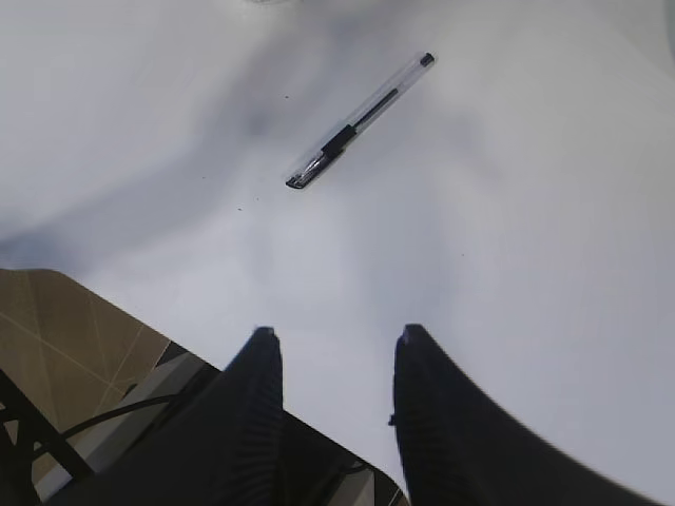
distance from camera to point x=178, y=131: 43.4cm
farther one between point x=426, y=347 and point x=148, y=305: Point x=148, y=305
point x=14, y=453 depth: 46.9cm
